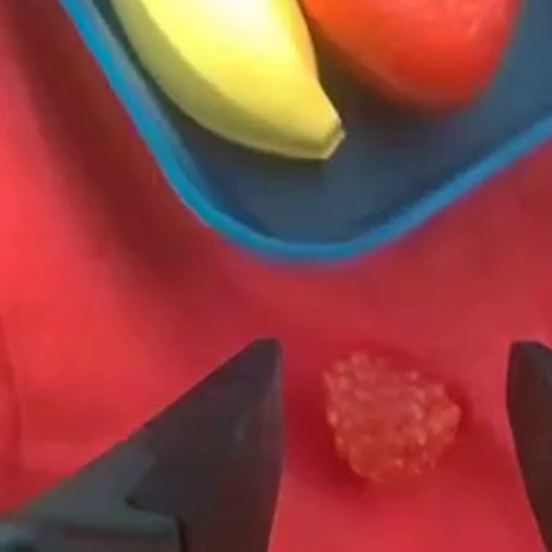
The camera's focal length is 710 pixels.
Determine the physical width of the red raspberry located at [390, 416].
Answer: Approx. 2.7 cm
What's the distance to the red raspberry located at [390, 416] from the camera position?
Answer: Approx. 14.1 cm
